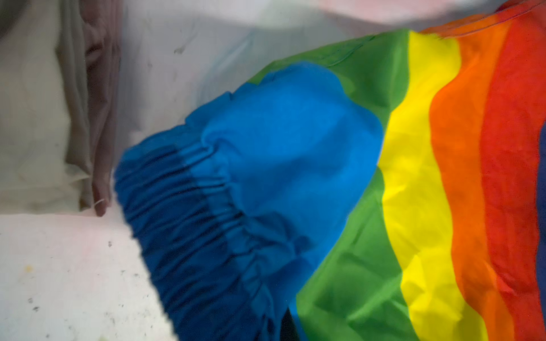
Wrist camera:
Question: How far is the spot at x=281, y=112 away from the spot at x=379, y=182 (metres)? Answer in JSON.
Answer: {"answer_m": 0.102}

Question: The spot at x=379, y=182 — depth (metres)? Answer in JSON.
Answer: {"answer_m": 0.146}

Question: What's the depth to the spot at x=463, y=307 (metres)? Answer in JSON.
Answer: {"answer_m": 0.175}

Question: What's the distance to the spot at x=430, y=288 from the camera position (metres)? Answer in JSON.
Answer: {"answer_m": 0.168}

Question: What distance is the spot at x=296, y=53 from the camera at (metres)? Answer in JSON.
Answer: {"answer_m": 0.148}

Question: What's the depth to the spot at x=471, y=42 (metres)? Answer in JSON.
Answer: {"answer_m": 0.149}

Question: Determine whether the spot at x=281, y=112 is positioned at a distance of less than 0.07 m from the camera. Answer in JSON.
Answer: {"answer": false}

